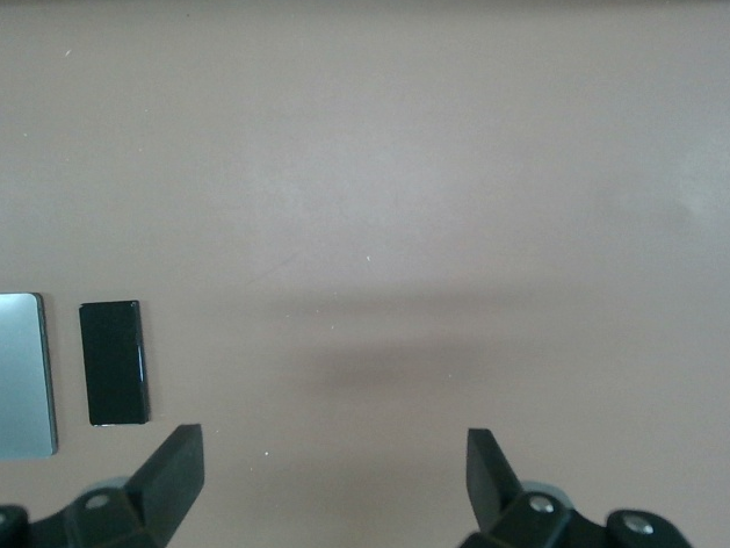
Q: please estimate depth for the point at (324, 21)
A: 0.532 m.
Q: What distance is there between the point at (527, 278) and the point at (452, 187)?
A: 0.147 m.
Q: Please tell me the depth of the point at (86, 272) as seen from the camera.
A: 0.559 m.
Q: I want to know how far the point at (424, 69) is from the point at (324, 21).
A: 0.131 m.
Q: Work out how far the point at (424, 69) is from the camera's viewpoint.
A: 0.536 m.
Q: Not the pixel distance, the real one: how far is the point at (580, 63) from the point at (692, 374)?
A: 0.416 m.
Q: What's the depth of the point at (580, 63) in this frame?
A: 0.534 m.
